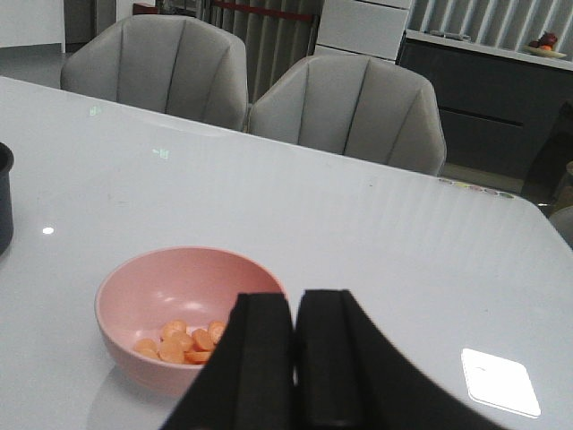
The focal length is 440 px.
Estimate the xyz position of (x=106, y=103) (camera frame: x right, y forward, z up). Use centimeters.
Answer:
(-36.6, 91.8, 20.9)

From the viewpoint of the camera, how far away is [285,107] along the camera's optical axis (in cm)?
110.2

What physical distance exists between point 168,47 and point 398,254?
923mm

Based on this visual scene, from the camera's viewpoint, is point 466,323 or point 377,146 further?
point 377,146

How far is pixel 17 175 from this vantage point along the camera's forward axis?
564mm

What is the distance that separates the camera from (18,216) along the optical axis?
0.478m

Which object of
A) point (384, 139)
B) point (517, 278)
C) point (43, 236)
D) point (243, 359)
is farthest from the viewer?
point (384, 139)

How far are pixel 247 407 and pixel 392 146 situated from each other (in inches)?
41.62

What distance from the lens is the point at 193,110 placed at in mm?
1180

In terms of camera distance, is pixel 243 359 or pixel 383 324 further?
pixel 383 324

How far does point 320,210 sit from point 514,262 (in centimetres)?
26.5

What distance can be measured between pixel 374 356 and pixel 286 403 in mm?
19

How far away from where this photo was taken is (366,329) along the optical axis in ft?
0.314

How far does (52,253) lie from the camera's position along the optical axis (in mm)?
430

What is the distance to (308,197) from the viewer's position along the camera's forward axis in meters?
0.658

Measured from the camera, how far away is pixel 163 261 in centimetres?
36.3

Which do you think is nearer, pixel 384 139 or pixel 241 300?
pixel 241 300

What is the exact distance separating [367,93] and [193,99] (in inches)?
17.90

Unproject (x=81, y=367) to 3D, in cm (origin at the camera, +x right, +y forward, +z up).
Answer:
(-14.4, 31.6, -11.6)

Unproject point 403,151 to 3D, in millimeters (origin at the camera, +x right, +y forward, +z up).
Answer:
(285, 1056, 126)

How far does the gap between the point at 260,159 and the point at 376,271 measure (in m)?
0.345

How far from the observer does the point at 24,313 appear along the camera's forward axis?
353 mm

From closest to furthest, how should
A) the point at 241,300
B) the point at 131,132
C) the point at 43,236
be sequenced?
the point at 241,300
the point at 43,236
the point at 131,132
